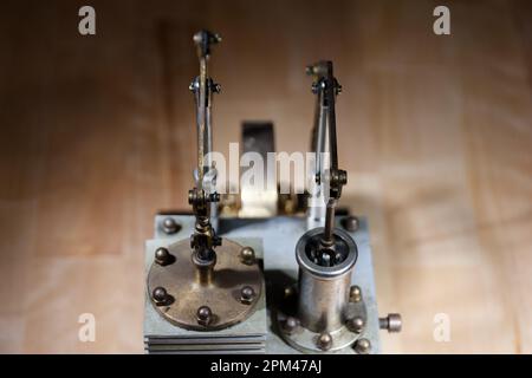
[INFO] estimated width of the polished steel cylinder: 1.9 centimeters.
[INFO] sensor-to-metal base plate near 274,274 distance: 54.7 centimeters.
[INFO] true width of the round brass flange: 4.3 centimeters.
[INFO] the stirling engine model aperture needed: 8.4 centimeters.
